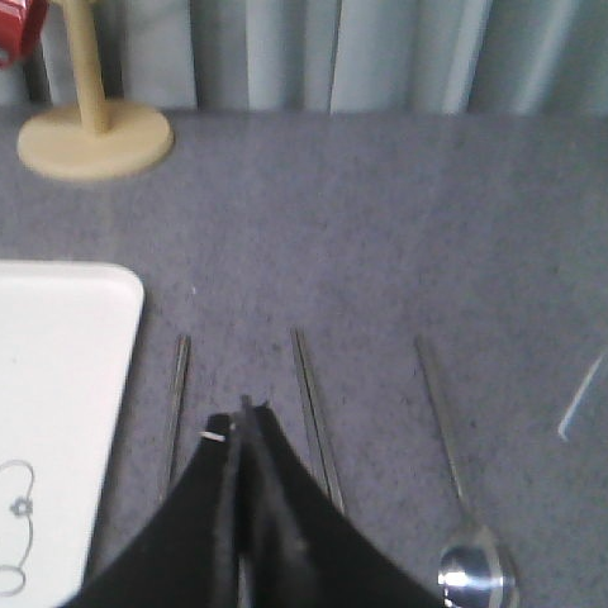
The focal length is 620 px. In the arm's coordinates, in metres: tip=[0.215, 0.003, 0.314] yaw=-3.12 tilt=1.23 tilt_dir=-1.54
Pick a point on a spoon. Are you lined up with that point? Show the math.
Spoon: at (461, 507)
Where the gripper would land, going straight down: below the image
Offset right in the image ≈ 0.105 m
Offset up in the image ≈ 0.109 m
Image right, in the arm's axes = (cos(yaw), sin(yaw)) = (cos(-3.12), sin(-3.12)) = (-1.000, -0.022)
Image up, in the arm's axes = (-sin(yaw), cos(yaw)) = (0.022, -1.000)
Move = offset right · image right + offset up · image up = 0.105 · (-1.000, -0.022) + 0.109 · (0.022, -1.000) = (-0.103, -0.111) m
New position = tip + move = (0.215, 0.003) + (-0.103, -0.111) = (0.112, -0.108) m
Distance to move = √((-0.103)² + (-0.111)²) = 0.151 m
Lined up (within 0.02 m)? 0.151 ≥ 0.02, so no
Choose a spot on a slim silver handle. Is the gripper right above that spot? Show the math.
Slim silver handle: at (179, 399)
Where the gripper would land, going straight down: below the image
Offset right in the image ≈ -0.046 m
Offset up in the image ≈ 0.177 m
Image right, in the arm's axes = (cos(yaw), sin(yaw)) = (cos(-3.12), sin(-3.12)) = (-1.000, -0.022)
Image up, in the arm's axes = (-sin(yaw), cos(yaw)) = (0.022, -1.000)
Move = offset right · image right + offset up · image up = -0.046 · (-1.000, -0.022) + 0.177 · (0.022, -1.000) = (0.050, -0.176) m
New position = tip + move = (0.215, 0.003) + (0.050, -0.176) = (0.265, -0.173) m
Distance to move = √(0.050² + (-0.176)²) = 0.183 m
Lined up (within 0.02 m)? 0.183 ≥ 0.02, so no
